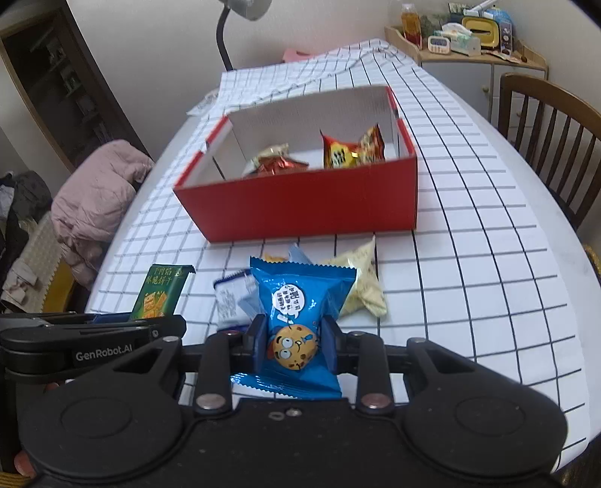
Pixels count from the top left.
**At what distance from the camera does the spot at (459, 201) appear (inches)?**
12.6 inches

**distance camera the spot at (163, 131)
I need it in inches.**
46.6 inches

**Could you tell me how far apart the spot at (442, 282) and the spot at (459, 201) really are (inches)?**
5.2 inches

**Depth to the spot at (442, 282), please. I need it in inches.**
10.4 inches

**Relative to the camera, is the spot at (153, 110) nearer than the spot at (428, 272)?**
nope

**Quick check: how far is the spot at (314, 322) from the spot at (153, 110) (inches)?**
54.6 inches

